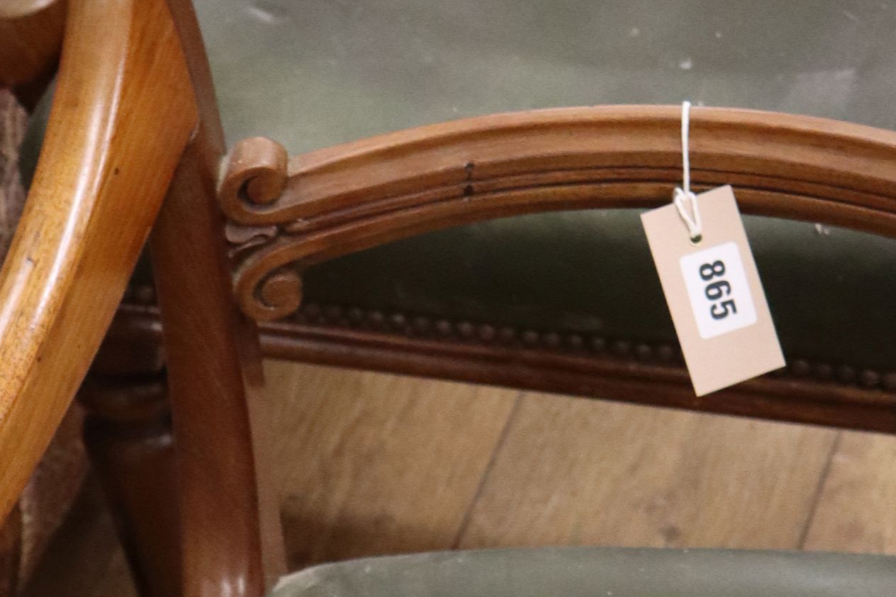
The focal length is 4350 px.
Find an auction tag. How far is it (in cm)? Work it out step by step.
Position in the image: (712, 291)
Edge pixels: (685, 195), (739, 379)
Size in the image = √((739 - 685)² + (379 - 195)²) = 192 px
Actual size ≈ 6.8 cm
Distance from the camera = focal length · actual size / size in the image = 4350 · 6.8 / 192 = 154.1 cm
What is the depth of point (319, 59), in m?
1.796
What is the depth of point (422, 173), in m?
1.545
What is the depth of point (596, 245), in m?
1.747
